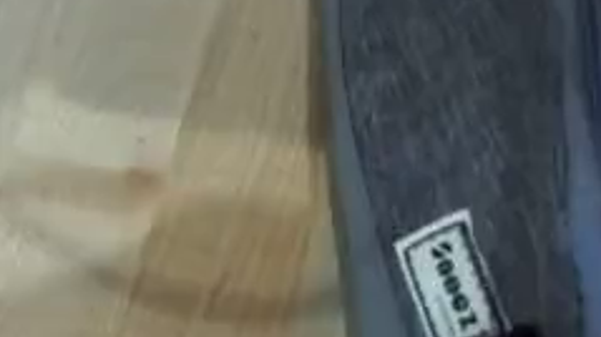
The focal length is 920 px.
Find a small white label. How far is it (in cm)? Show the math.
Location: (443, 265)
Opposite edges: (410, 296), (487, 272)
Span in the image = √((487 − 410)² + (296 − 272)²) = 81 px
Physical span ≈ 2.0 cm
Depth = focal length × physical span ÷ span in the image = 920 × 2.0 ÷ 81 = 22.7 cm
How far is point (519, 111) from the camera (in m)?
0.207
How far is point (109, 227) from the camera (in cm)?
26.4
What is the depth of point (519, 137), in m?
0.205
